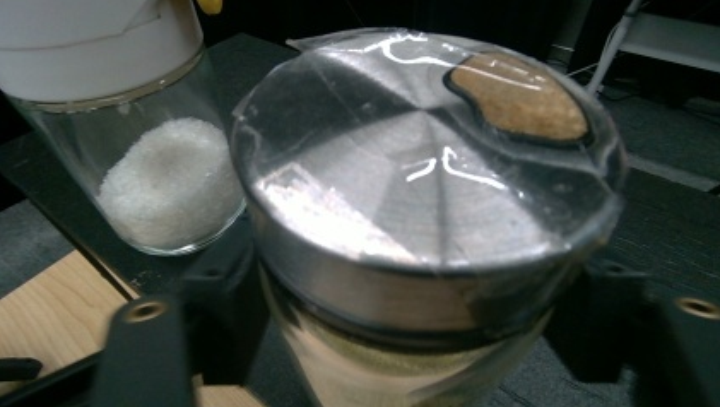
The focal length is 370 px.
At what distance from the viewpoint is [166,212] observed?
147mm

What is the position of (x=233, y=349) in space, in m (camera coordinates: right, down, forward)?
(-0.025, 0.028, 0.072)

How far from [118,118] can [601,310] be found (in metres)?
0.14

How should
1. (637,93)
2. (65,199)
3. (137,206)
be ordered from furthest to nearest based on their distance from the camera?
(637,93)
(65,199)
(137,206)

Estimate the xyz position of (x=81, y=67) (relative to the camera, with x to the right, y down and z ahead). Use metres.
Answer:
(-0.080, -0.039, 0.107)

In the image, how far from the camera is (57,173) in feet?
0.69

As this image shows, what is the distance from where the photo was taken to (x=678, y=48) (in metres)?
1.46

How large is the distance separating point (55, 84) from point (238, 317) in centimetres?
9.4

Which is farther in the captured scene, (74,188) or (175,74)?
(74,188)

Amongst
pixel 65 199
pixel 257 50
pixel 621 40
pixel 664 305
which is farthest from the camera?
pixel 621 40

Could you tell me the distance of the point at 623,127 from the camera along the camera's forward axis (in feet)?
5.30

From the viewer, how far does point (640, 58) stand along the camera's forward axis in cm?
175.4

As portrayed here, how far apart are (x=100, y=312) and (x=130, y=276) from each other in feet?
0.95

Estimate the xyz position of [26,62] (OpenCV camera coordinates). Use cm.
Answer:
(-9.4, -4.0, 10.4)

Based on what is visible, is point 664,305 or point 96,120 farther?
point 96,120

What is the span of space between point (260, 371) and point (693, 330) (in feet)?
0.41

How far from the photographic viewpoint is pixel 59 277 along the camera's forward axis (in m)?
0.41

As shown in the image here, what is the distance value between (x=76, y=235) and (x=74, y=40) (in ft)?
0.38

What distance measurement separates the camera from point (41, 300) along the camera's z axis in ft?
1.29

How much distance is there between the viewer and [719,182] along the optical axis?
1373mm

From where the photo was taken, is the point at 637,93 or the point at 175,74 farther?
the point at 637,93

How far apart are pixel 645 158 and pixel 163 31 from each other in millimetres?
1823

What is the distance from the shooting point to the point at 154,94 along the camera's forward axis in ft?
0.39
